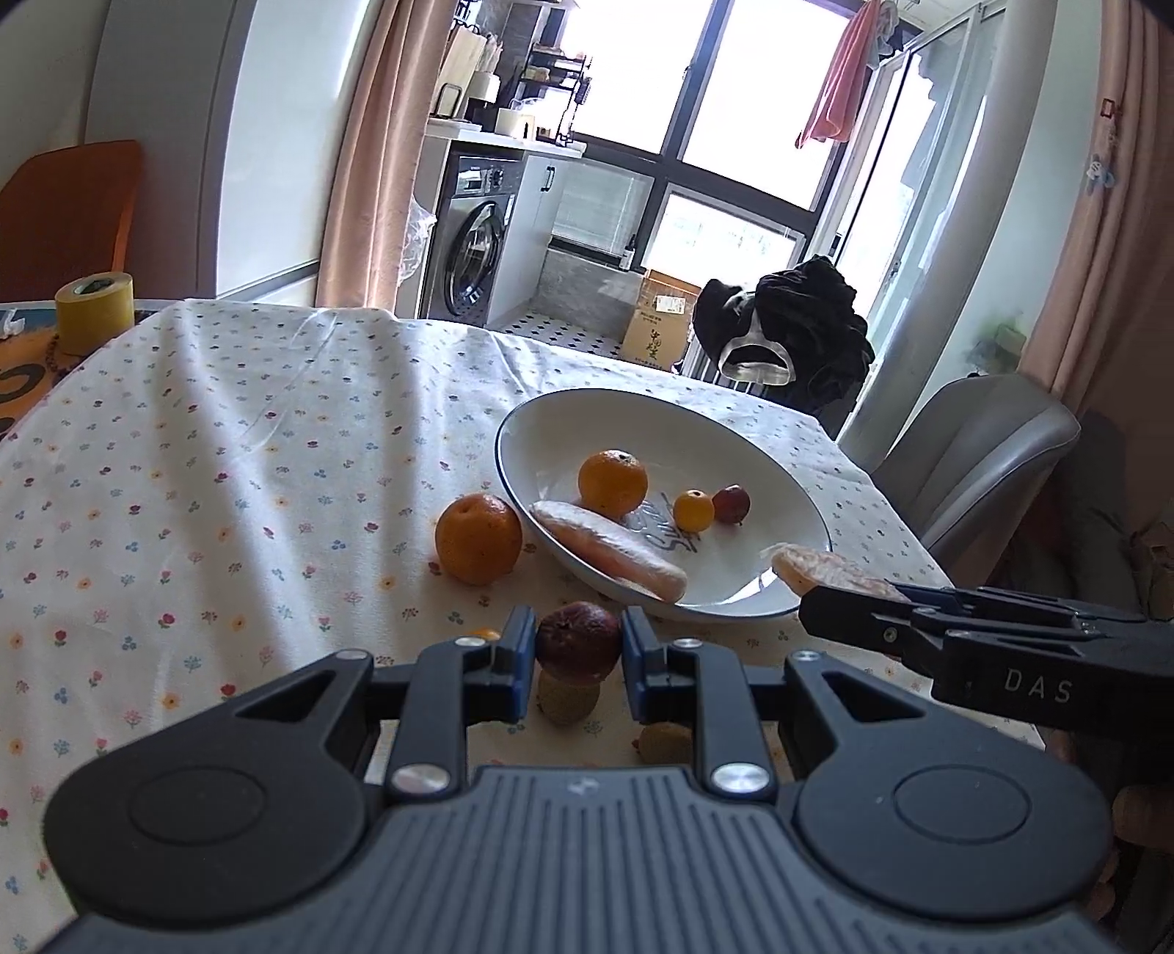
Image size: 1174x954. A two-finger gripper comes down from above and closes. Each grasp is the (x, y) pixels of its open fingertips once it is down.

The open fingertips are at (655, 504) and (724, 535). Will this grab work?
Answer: Yes

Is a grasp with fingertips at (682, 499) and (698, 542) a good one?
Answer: Yes

